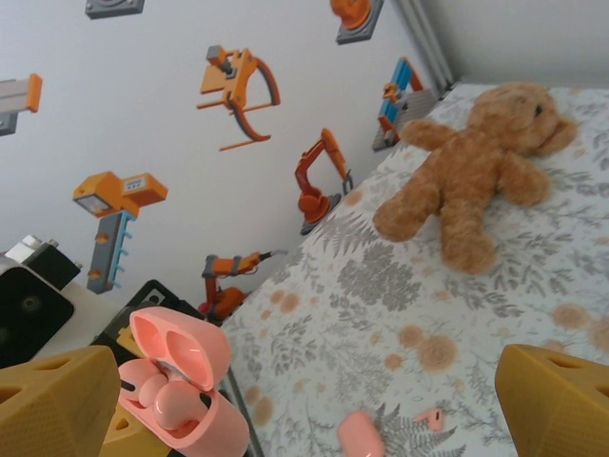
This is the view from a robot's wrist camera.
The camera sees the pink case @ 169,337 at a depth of 13.7 cm.
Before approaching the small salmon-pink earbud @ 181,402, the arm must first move 4.1 cm to the left and 3.3 cm down.
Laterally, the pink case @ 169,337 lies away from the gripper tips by 5.0 cm to the left.
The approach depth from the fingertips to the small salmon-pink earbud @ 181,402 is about 1.5 cm.
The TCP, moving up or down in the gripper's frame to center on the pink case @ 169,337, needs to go 2.5 cm down.
